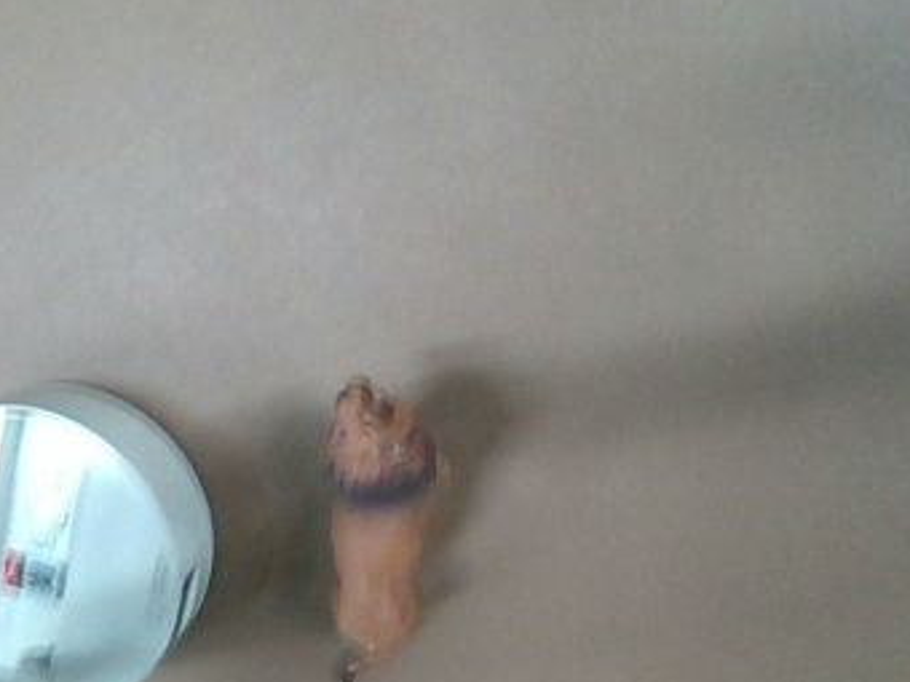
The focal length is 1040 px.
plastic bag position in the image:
Not in the image
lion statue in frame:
Yes
